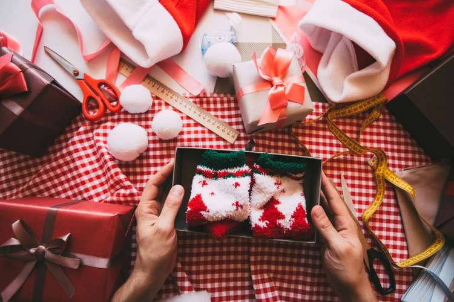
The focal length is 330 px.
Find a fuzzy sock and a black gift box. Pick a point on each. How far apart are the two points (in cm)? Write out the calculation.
Fuzzy sock: at (220, 192), depth ≈ 44.5 cm
Black gift box: at (244, 228), depth ≈ 49.3 cm
Difference in the image plane ≈ 6.8 cm
Depth difference = 49.3 − 44.5 = 4.8 cm
Straight-line distance = √(difference in the image plane² + depth difference²) = √(6.8² + 4.8²) = 8.3 cm
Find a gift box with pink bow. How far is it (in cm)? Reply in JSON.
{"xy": [271, 91], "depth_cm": 49.2}
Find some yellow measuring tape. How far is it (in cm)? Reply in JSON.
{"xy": [377, 168], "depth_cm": 55.9}
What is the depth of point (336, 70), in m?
0.561
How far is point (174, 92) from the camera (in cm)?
57.1
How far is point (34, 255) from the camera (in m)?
0.446
